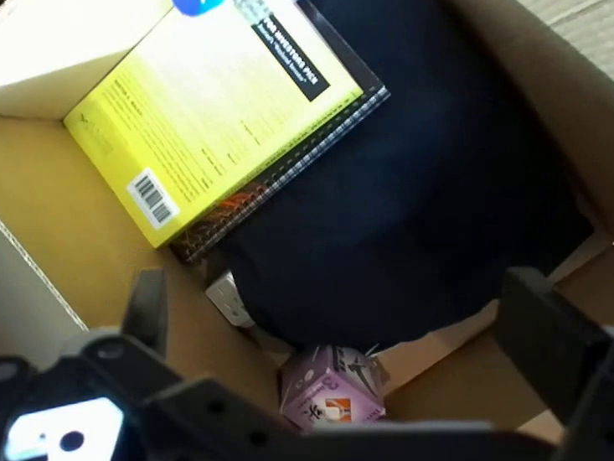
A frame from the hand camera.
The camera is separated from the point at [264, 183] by 0.51 m.
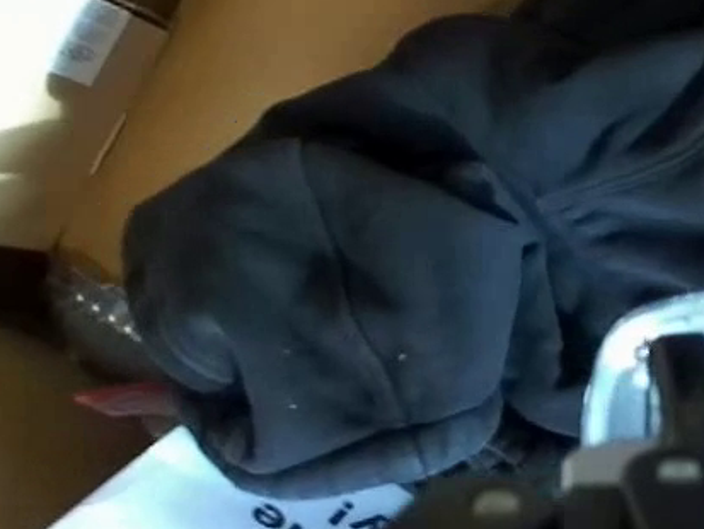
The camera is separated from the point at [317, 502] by 0.59 m.
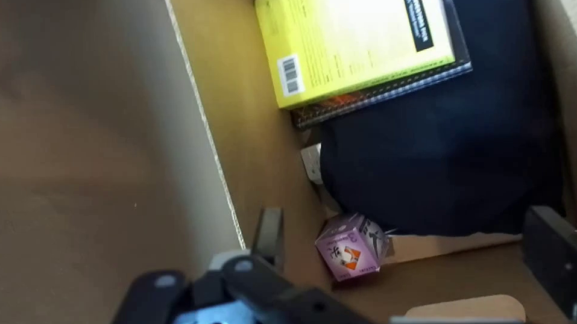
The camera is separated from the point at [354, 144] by 0.53 m.
